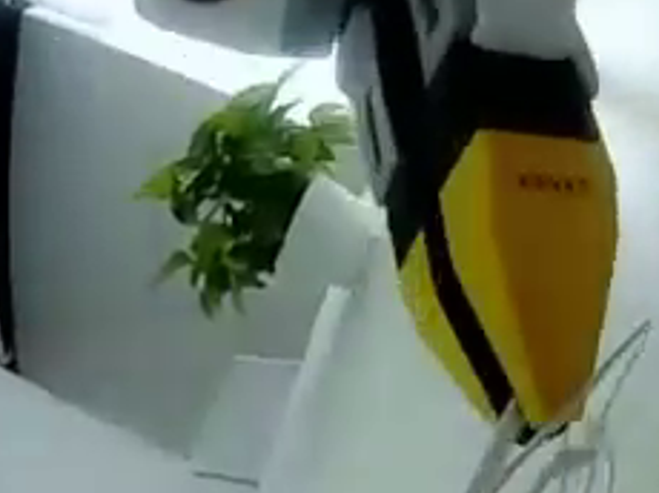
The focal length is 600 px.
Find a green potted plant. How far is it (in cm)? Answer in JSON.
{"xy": [244, 173], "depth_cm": 79.7}
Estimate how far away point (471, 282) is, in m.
0.10
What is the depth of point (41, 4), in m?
2.16
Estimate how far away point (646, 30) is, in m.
0.23
